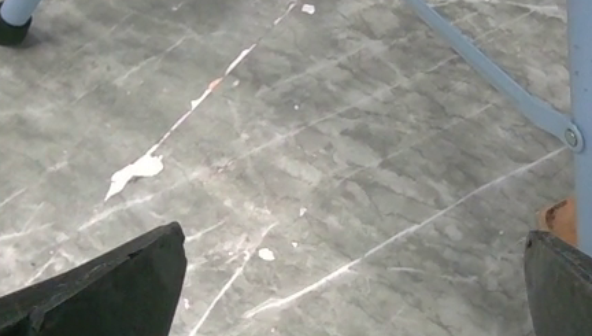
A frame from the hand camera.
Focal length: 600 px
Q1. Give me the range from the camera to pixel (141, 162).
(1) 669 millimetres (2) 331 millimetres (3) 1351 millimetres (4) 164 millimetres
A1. (2)

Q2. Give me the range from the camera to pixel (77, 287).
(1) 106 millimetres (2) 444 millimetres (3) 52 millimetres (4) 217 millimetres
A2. (1)

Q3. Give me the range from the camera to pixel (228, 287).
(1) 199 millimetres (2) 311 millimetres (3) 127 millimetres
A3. (2)

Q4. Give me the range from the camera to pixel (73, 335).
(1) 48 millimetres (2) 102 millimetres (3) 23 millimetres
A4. (2)

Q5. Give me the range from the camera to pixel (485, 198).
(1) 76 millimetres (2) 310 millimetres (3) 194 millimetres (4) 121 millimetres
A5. (2)

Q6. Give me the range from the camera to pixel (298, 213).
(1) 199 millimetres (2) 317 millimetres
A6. (2)

